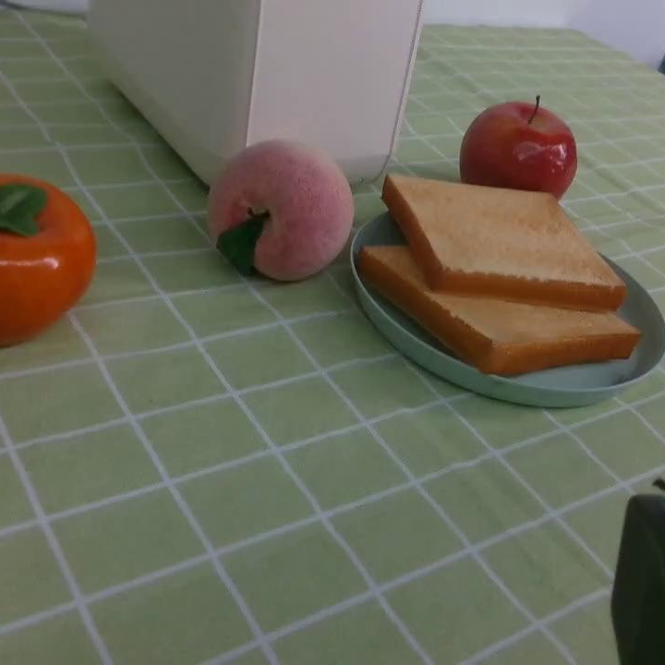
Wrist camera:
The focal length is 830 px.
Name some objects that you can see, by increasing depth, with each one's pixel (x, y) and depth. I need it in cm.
bread slice: [492, 336]; 38.3 cm
pink peach: [280, 209]; 41.0 cm
white box: [215, 78]; 44.9 cm
bread slice: [513, 245]; 45.7 cm
red apple: [516, 144]; 53.0 cm

